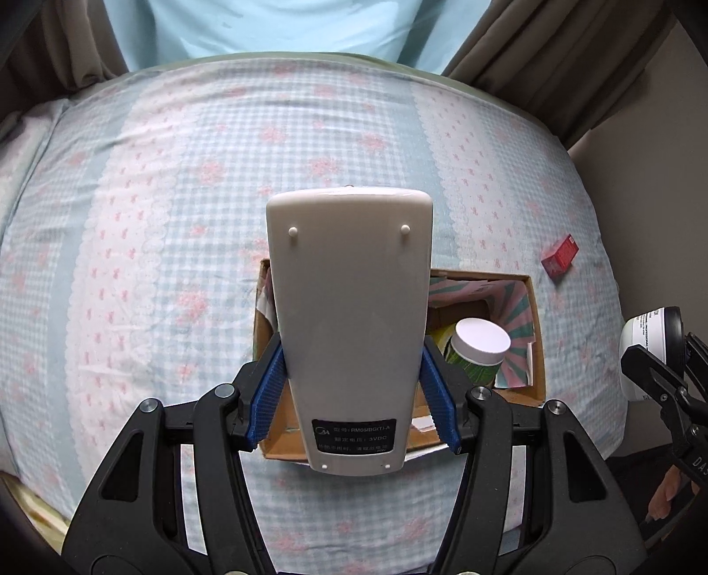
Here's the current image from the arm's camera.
Let's figure out how wide the white remote control is. In centimetres, please. Reply in plain English.
Answer: That'd be about 5.8cm.
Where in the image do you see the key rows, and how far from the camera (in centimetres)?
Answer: I'd need a view that shows the key rows, and this one doesn't.
Estimate depth: the white lid at (479, 342). In centimetres, please. Reply in plain English.
Answer: Roughly 27.5cm.
